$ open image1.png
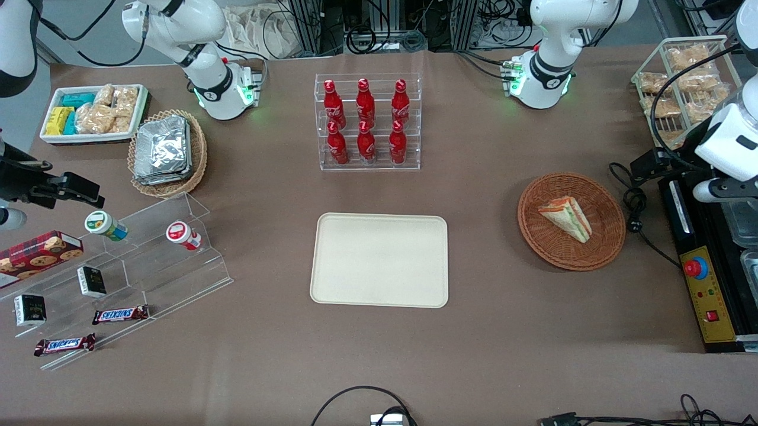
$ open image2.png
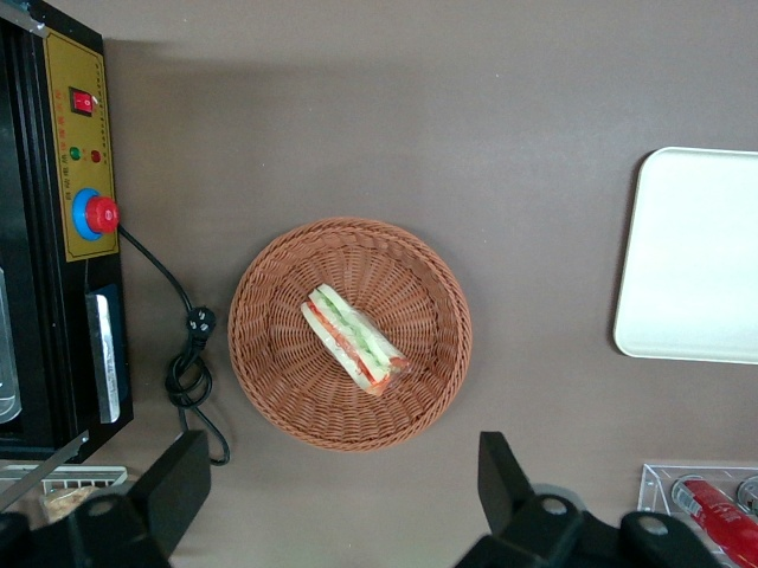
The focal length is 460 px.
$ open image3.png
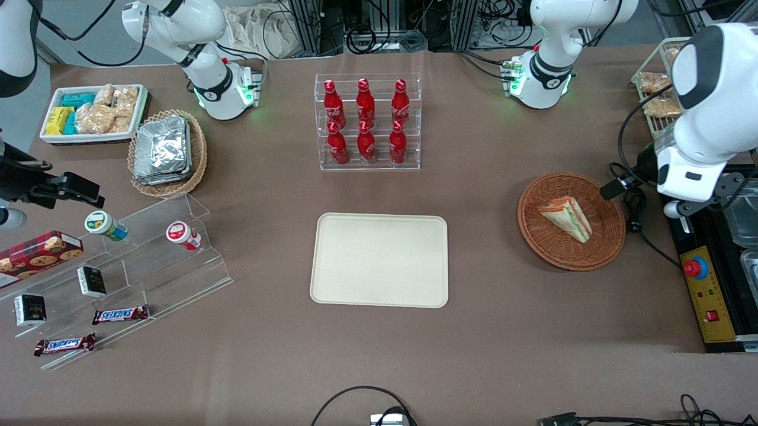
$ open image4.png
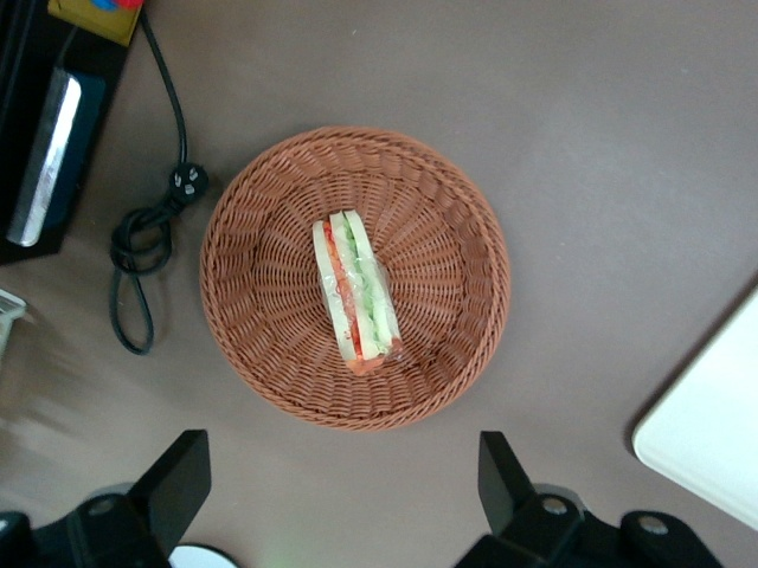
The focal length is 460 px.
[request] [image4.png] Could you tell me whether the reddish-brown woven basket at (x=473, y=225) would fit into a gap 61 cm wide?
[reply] yep
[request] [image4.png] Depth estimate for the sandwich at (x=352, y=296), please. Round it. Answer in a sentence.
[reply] The estimated depth of the sandwich at (x=352, y=296) from the camera is 39 cm.
